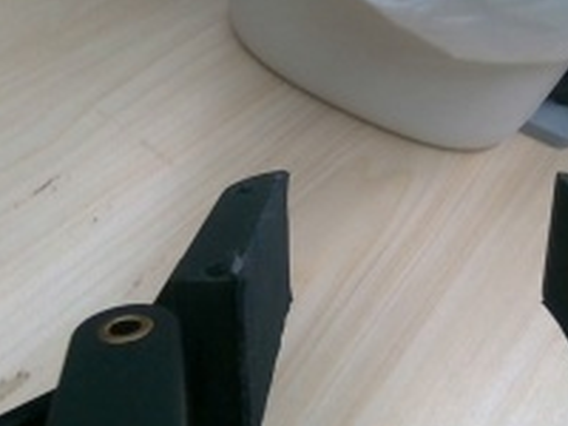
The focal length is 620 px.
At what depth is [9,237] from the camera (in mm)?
252

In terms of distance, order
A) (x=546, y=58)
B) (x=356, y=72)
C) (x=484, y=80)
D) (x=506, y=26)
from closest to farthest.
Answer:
(x=506, y=26)
(x=546, y=58)
(x=484, y=80)
(x=356, y=72)

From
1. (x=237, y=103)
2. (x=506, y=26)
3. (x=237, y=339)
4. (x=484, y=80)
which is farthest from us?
(x=237, y=103)

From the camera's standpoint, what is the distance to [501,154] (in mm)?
319

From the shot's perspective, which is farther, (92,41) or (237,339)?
(92,41)

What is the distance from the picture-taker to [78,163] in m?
0.275

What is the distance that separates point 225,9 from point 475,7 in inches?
6.93

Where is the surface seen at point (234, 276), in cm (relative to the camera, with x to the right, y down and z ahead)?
(-0.5, 0.7, 7.4)

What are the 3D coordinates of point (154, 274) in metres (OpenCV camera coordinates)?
(-0.049, 0.024, 0.252)

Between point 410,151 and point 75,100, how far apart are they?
16.1 centimetres

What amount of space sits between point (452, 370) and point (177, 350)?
204mm

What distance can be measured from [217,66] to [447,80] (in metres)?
0.120

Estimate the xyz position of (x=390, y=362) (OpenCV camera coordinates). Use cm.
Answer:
(4.3, 5.9, 24.6)

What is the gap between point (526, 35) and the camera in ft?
0.717

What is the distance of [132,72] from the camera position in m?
0.308

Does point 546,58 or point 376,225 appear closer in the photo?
point 546,58

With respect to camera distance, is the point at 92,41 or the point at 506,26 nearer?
the point at 506,26

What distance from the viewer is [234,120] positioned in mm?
302

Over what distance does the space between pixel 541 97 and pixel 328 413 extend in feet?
0.589

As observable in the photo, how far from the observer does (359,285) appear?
0.263m

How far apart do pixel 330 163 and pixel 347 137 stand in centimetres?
2.0

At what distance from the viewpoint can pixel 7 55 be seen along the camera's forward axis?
0.990 ft

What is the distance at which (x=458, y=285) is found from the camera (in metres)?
0.269
